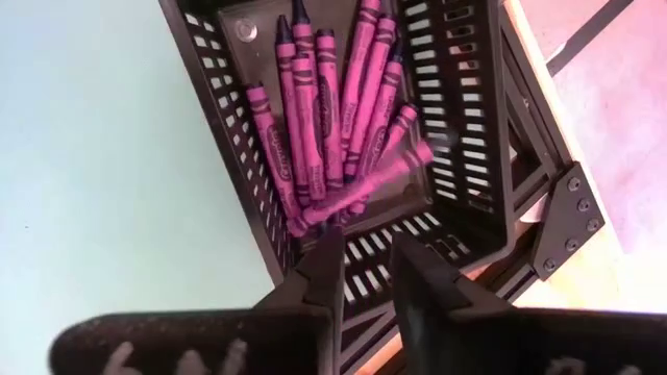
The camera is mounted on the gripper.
Which way should I jog the tool to line it up with the purple crayons at (x=324, y=104), left or right? -> left
Relative to the claw's center line in the wrist camera, how far up or down is the purple crayons at (x=324, y=104) in inches? Leave out the unit. Count down as positive. -> -1.4
Estimate the distance from the fingertips to the blurred purple crayon at (x=360, y=193). In inches, please. Leave out the unit. -> 2.7
